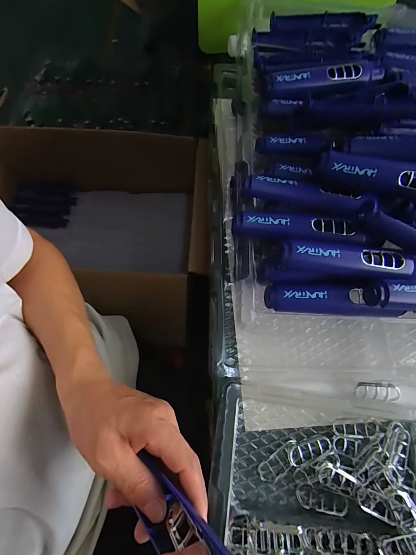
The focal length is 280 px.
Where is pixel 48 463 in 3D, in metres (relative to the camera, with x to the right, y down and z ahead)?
(-0.161, 0.187, 0.278)

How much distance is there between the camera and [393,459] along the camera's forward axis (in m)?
0.300

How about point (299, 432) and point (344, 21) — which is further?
point (344, 21)

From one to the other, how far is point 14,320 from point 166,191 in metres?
0.605

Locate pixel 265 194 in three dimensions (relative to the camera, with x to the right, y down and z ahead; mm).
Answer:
(68, -99, 330)

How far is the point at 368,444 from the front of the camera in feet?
1.014

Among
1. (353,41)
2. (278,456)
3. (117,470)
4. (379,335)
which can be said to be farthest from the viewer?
(353,41)

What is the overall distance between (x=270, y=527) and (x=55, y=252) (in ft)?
1.277

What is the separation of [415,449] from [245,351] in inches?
8.32

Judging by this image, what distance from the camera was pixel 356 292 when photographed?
30.0 cm

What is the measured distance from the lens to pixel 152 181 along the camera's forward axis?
2.625 ft

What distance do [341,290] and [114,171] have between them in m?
0.694

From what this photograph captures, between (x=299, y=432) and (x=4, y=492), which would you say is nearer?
(x=4, y=492)

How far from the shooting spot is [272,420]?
0.321m

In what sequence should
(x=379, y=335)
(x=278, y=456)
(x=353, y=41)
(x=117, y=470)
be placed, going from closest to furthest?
(x=117, y=470) → (x=278, y=456) → (x=379, y=335) → (x=353, y=41)

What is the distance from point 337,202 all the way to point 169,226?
52.1 centimetres

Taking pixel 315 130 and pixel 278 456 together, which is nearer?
pixel 278 456

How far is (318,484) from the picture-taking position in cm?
29.6

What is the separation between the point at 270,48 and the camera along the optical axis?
0.451 metres

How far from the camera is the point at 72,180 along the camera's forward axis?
0.797 m

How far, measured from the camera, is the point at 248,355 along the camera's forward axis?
347 millimetres

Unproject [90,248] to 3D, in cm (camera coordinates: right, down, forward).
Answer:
(-32.0, -8.0, 75.0)

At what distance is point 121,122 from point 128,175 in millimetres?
207
